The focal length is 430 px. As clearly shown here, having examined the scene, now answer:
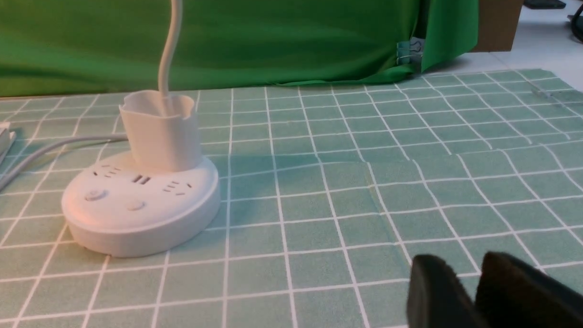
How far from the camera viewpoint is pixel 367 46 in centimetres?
62.7

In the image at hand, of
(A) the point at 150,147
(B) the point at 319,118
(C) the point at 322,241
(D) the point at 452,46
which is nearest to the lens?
(C) the point at 322,241

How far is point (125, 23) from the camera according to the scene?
1.944 ft

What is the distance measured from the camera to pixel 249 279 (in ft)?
1.083

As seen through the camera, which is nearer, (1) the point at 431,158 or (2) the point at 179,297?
(2) the point at 179,297

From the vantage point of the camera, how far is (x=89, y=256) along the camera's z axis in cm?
35.8

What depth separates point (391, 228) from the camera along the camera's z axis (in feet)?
1.220

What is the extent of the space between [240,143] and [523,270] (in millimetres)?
424

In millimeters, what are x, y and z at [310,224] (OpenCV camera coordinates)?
(17, 54, 380)

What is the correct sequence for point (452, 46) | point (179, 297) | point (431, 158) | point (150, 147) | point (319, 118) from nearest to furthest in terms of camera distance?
point (179, 297), point (150, 147), point (431, 158), point (319, 118), point (452, 46)

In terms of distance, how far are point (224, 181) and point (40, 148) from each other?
0.730ft

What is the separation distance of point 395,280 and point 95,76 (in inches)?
19.58

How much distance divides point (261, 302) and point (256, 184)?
0.483 feet

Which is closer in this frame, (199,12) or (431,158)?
(431,158)

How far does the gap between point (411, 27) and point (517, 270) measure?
0.589 m

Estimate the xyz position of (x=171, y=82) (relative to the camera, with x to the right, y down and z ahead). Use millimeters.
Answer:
(-172, -116, 629)

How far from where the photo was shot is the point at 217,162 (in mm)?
471

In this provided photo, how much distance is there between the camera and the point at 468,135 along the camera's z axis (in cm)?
49.9

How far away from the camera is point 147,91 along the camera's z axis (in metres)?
0.410

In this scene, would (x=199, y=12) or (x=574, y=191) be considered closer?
(x=574, y=191)

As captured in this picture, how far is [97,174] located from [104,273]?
0.102 m

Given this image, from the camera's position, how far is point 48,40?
0.598m

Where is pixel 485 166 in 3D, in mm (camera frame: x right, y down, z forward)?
(200, 2, 443)
